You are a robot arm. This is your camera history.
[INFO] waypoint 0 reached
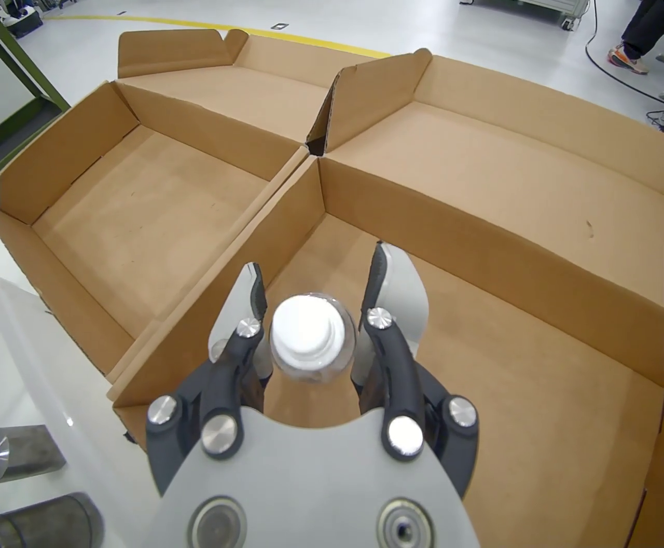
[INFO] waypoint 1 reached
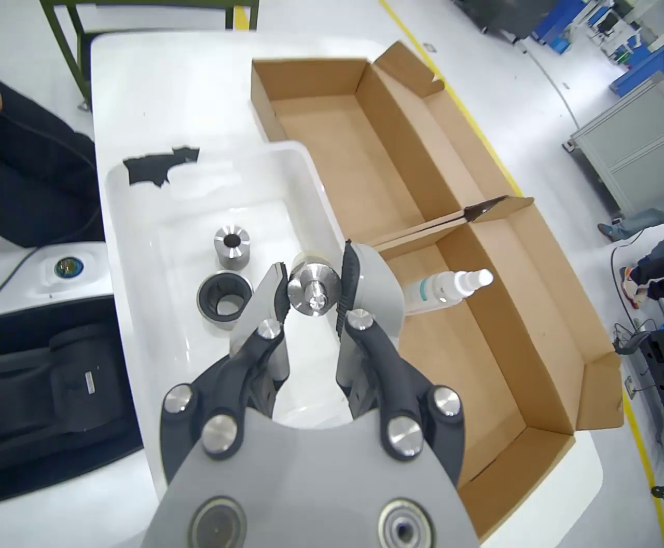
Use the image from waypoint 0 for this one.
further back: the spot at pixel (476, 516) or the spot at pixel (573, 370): the spot at pixel (573, 370)
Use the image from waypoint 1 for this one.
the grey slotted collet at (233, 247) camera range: 27.3cm
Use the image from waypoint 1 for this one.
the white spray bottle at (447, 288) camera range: 25.5cm
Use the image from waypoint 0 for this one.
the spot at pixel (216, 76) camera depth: 33.5cm
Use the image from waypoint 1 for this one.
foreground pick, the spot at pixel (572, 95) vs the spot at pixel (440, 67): the spot at pixel (440, 67)
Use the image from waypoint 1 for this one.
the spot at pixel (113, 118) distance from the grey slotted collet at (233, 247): 28.1cm
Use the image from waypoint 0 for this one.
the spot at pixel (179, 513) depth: 4.4cm
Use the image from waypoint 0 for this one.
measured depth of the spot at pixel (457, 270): 19.9cm
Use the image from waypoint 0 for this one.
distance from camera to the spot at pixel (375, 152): 19.7cm
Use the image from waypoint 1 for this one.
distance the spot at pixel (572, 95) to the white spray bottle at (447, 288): 393.3cm
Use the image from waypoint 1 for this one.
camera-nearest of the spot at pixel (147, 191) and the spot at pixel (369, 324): the spot at pixel (369, 324)
